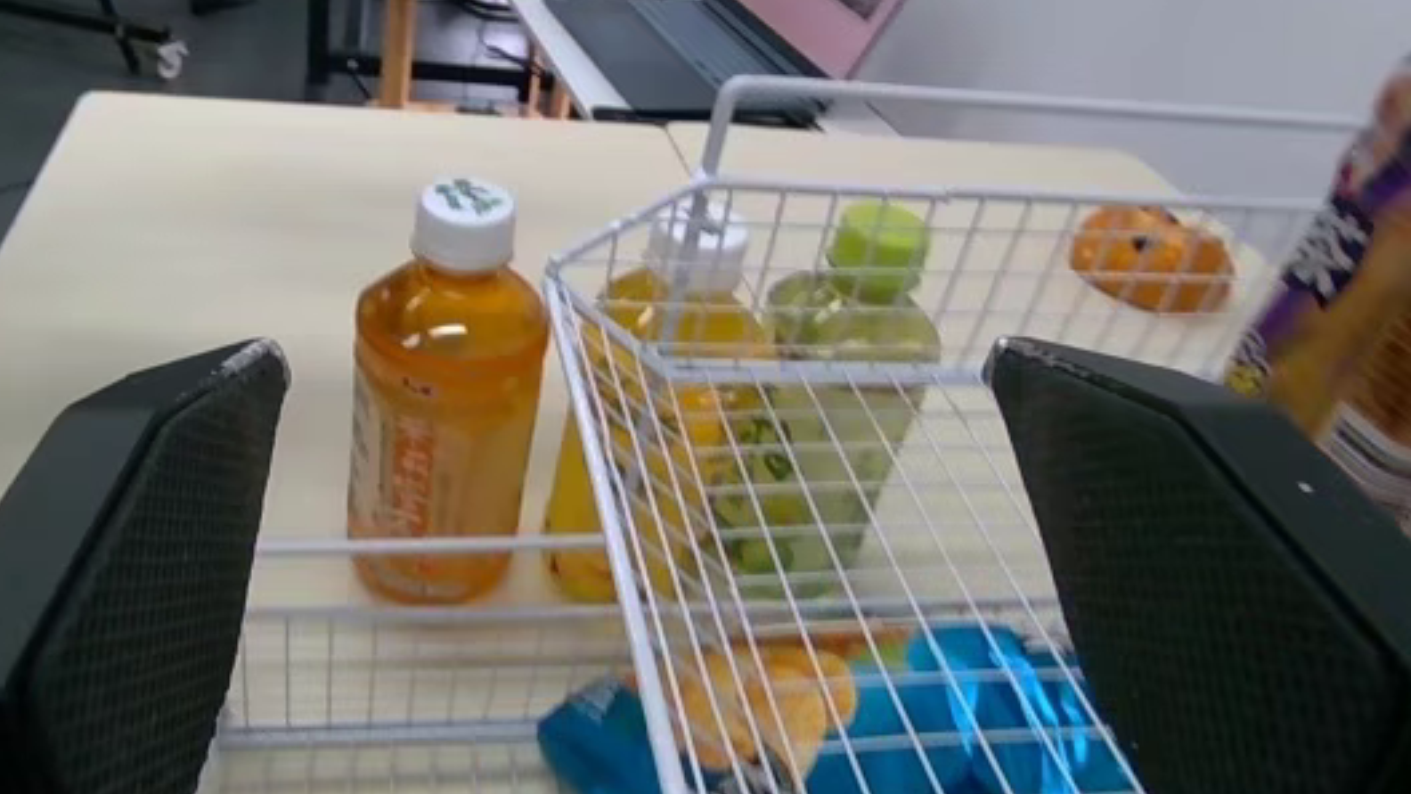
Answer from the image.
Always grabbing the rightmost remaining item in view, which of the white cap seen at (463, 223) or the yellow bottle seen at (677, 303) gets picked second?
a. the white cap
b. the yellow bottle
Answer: a.
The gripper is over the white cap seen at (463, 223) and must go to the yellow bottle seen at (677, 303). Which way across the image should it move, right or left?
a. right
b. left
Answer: a.
